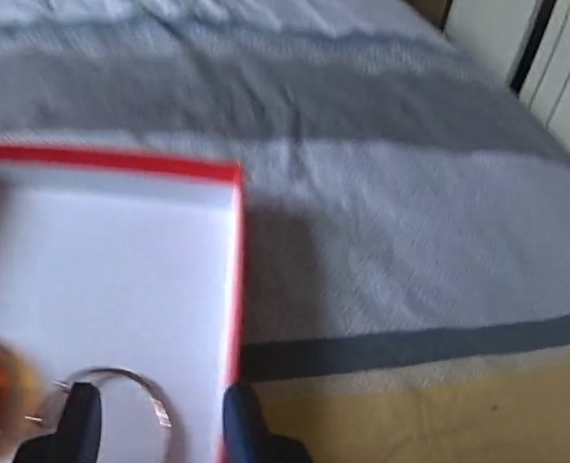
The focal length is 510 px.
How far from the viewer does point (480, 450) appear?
0.822 ft

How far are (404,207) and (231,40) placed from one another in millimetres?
279

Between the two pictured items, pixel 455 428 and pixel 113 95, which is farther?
pixel 113 95

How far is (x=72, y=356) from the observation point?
9.42 inches

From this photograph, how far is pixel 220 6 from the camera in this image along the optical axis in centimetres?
61.3

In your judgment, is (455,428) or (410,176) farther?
(410,176)

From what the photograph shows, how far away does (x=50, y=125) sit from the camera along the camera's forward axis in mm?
360

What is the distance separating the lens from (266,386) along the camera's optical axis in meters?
0.252

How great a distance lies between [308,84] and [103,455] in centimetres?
38.5

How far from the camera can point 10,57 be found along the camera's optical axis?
0.436 m

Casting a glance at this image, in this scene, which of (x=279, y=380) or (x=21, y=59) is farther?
(x=21, y=59)

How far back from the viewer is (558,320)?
33.5 cm

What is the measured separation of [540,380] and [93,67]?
45.3 cm

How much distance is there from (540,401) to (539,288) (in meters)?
0.099

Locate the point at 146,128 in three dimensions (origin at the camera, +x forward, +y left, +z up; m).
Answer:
(0.380, 0.106, 0.082)

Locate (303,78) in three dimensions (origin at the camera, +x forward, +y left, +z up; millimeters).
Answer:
(490, -23, 152)

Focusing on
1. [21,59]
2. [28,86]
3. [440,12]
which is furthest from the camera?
[440,12]

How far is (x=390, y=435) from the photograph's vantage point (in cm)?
24.7

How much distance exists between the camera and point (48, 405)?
21.8 centimetres

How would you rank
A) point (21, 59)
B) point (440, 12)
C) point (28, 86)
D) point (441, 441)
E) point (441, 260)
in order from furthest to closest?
point (440, 12), point (21, 59), point (28, 86), point (441, 260), point (441, 441)

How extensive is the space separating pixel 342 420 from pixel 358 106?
0.313 metres

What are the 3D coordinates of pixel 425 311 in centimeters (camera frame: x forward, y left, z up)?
(31.0, -9.0, -4.8)

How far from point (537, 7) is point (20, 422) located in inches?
60.86
